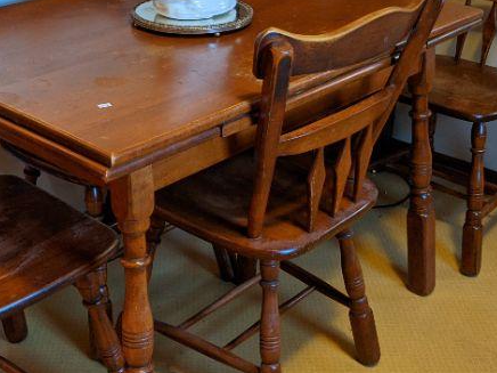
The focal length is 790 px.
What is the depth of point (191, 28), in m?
1.681
